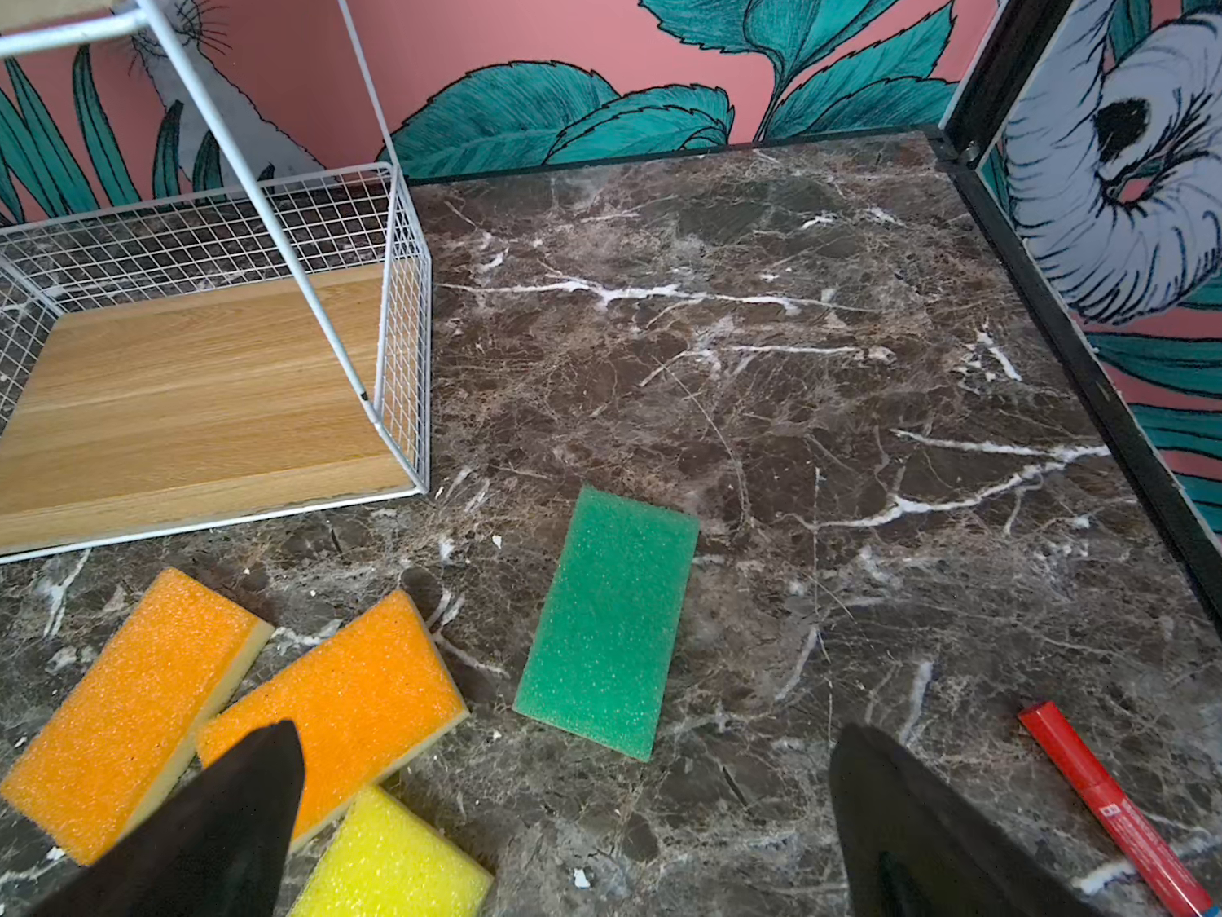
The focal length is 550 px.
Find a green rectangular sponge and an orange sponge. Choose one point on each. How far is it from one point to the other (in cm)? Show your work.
Green rectangular sponge: at (592, 687), depth: about 26.7 cm
Orange sponge: at (108, 756), depth: about 26.9 cm
Difference across the image: about 24.0 cm
Depth difference = 26.9 - 26.7 = 0.2 cm
Total distance = sqrt(difference across the image^2 + depth difference^2) = sqrt(24.0^2 + 0.2^2) = 24.0 cm
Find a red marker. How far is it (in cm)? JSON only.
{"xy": [1162, 870], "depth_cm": 21.9}
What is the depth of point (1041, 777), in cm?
24.8
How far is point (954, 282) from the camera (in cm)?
38.8
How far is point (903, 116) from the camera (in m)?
0.502
